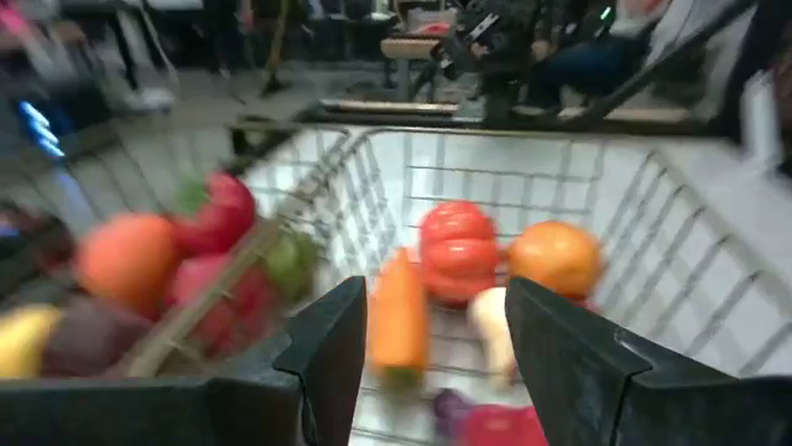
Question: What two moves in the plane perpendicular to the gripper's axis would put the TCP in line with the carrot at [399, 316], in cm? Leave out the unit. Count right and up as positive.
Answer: -1.1, -9.2

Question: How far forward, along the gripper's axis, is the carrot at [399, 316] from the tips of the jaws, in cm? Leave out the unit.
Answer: 13.4

